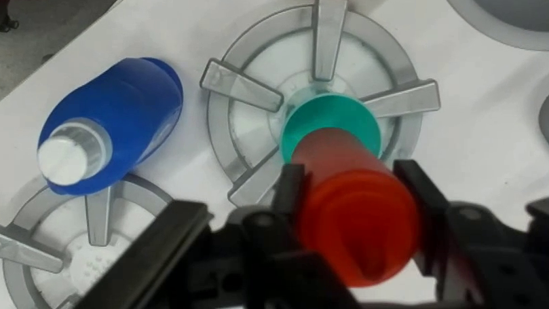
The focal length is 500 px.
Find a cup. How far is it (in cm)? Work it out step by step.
Pixel: (328, 112)
Edge pixels: (281, 130), (378, 123)
Size in pixels = sqrt((378 - 281)^2 + (130 - 123)^2) = 97 px
Actual size: about 4.5 cm
Distance from the camera = focal length * actual size / size in pixels = 500 * 4.5 / 97 = 23.2 cm
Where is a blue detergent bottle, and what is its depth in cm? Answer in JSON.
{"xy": [122, 116], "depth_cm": 21.8}
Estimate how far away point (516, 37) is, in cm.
29.7
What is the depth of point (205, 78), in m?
0.281
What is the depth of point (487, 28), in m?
0.295
